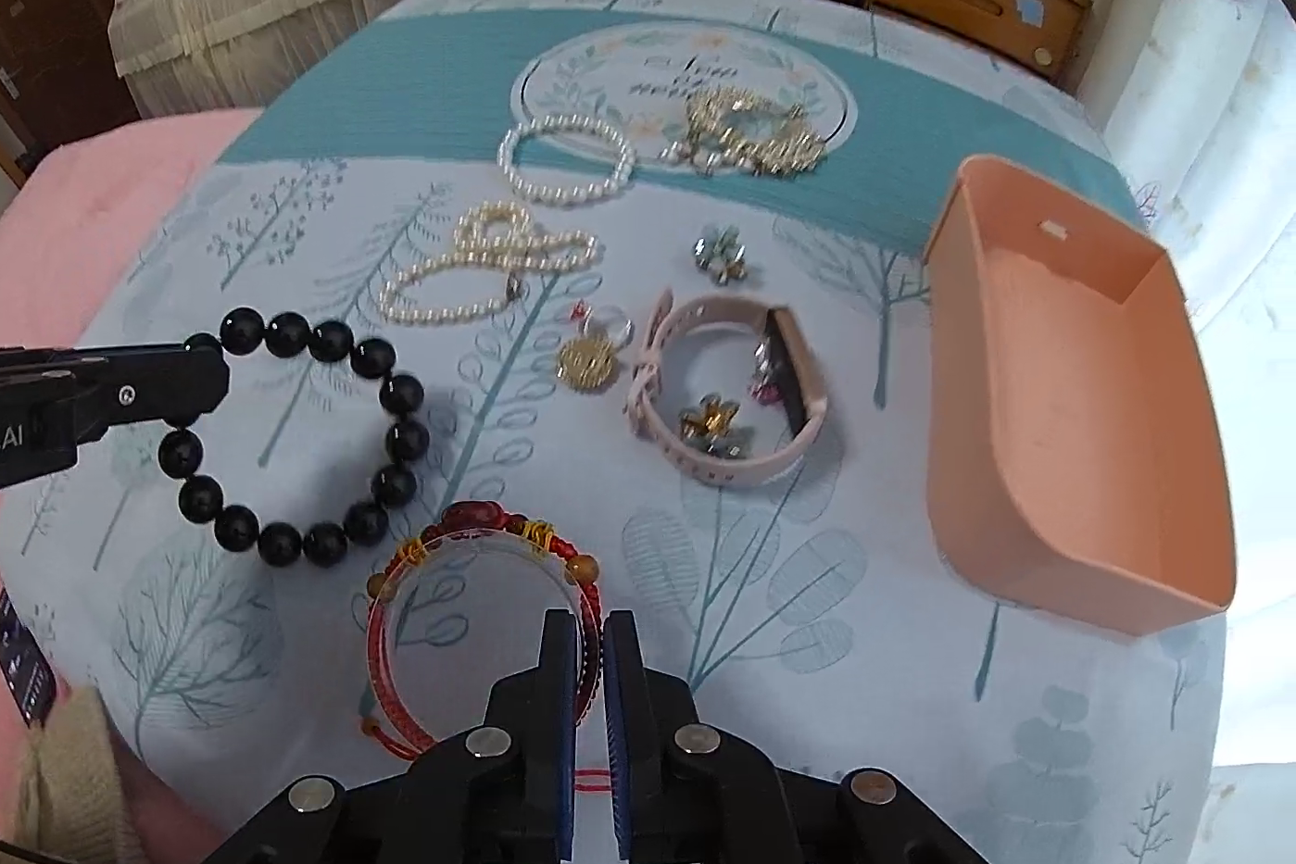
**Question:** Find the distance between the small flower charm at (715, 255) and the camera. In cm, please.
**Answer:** 19.9 cm

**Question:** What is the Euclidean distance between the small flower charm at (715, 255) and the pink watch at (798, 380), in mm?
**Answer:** 69 mm

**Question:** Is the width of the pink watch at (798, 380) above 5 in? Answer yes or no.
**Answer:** No

